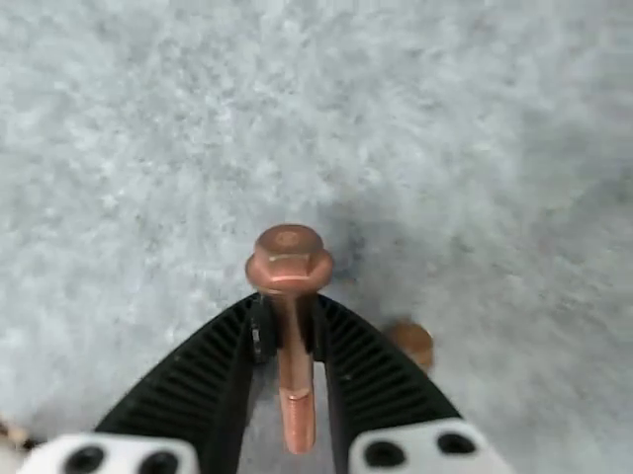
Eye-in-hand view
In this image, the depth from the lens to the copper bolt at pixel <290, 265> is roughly 11.4 centimetres.
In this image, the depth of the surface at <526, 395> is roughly 16.9 centimetres.
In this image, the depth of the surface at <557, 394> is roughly 16.8 centimetres.
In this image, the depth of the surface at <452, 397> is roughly 17.0 centimetres.
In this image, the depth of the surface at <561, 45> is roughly 10.6 centimetres.
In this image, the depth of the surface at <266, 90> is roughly 12.9 centimetres.
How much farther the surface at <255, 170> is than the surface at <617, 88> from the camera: 2.9 centimetres.
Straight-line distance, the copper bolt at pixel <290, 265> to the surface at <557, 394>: 12.3 centimetres.
